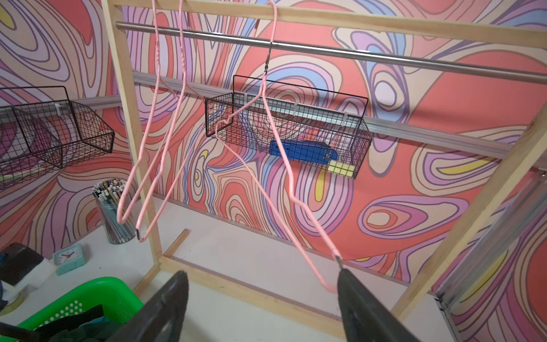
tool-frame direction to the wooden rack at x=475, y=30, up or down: up
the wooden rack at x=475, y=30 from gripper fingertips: 30.9 cm
